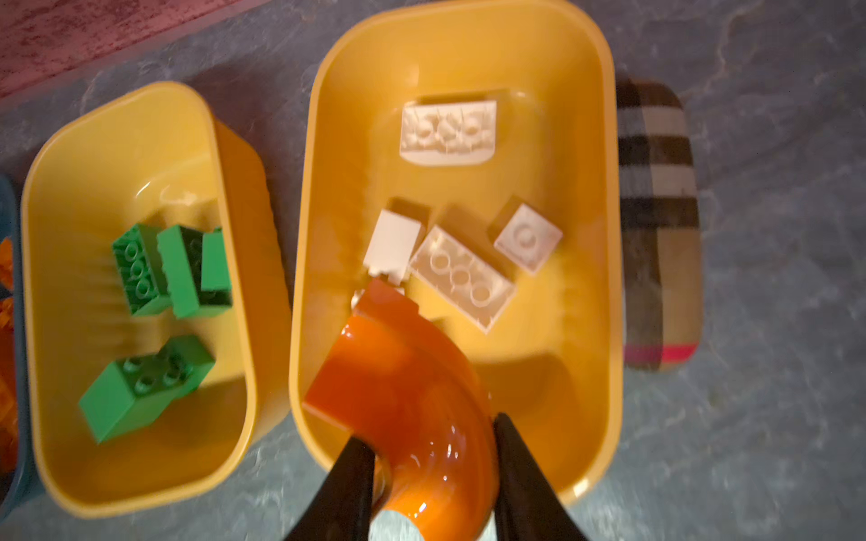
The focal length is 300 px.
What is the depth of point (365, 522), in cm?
6.2
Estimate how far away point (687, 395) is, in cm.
18.4
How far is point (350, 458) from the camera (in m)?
0.07
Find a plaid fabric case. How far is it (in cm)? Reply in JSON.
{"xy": [656, 171], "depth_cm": 16.4}
